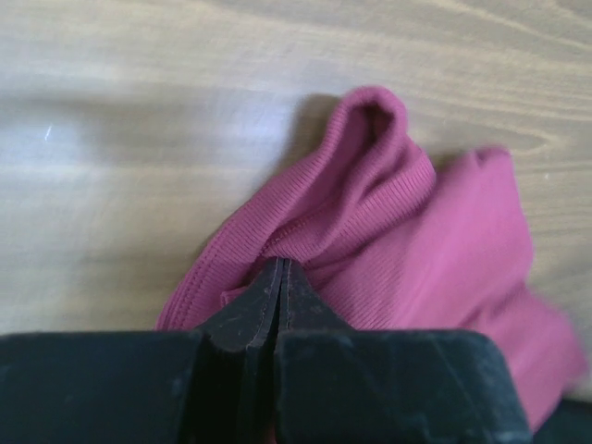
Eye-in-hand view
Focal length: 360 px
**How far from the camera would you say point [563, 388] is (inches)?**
~7.9 inches

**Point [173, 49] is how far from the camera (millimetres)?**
~123 millimetres

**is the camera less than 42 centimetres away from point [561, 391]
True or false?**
true

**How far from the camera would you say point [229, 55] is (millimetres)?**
~130 millimetres

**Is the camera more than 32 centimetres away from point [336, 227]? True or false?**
false

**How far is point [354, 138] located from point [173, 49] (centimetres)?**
~7.6 centimetres

